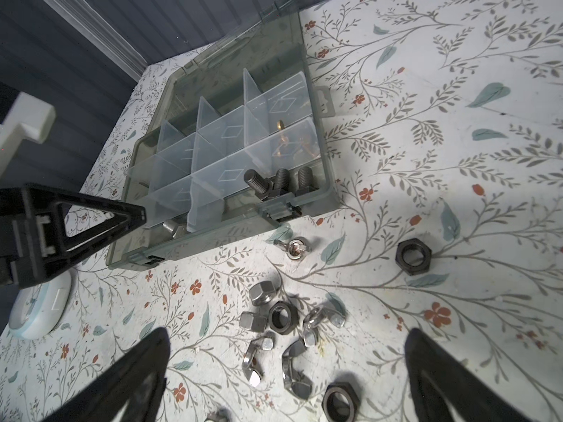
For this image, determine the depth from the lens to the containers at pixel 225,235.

The containers at pixel 225,235 sits about 25.8 cm away.

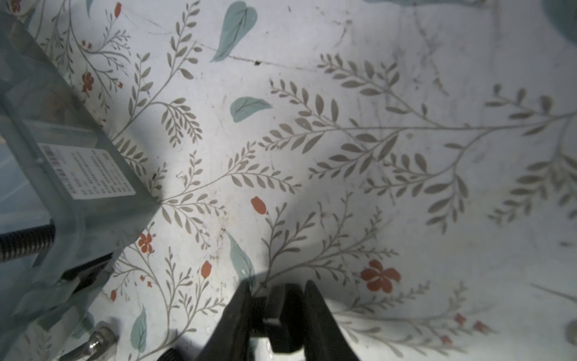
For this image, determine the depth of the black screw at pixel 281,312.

The black screw at pixel 281,312 sits about 7.9 cm away.

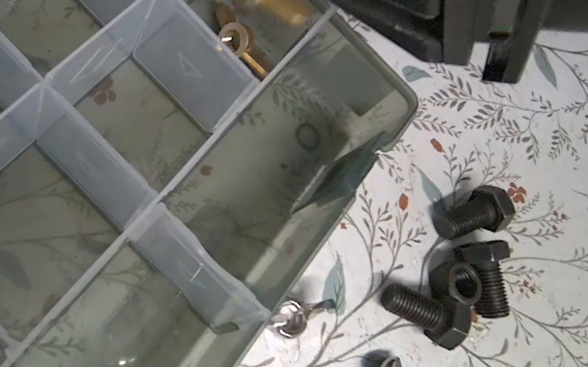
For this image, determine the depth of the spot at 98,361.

The spot at 98,361 sits about 20.9 cm away.

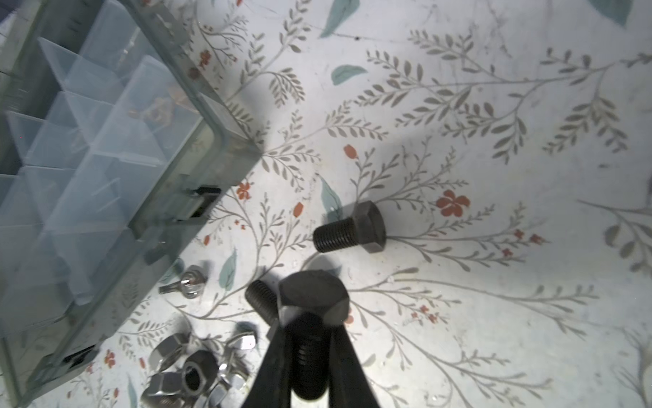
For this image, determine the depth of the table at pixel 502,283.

The table at pixel 502,283 sits about 12.8 cm away.

